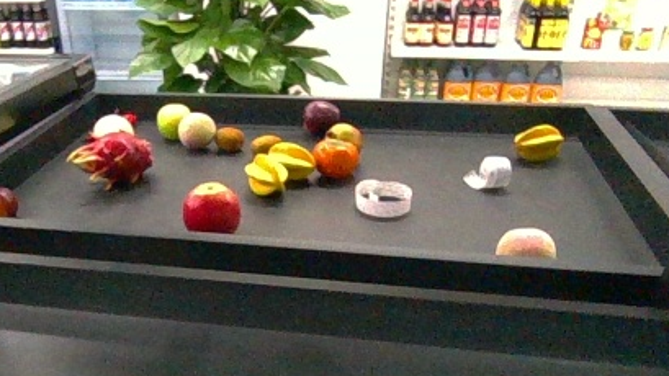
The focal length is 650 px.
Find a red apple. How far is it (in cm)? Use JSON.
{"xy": [210, 205], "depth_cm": 102.8}
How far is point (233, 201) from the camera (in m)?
1.04
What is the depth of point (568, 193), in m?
1.15
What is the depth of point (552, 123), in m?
1.37
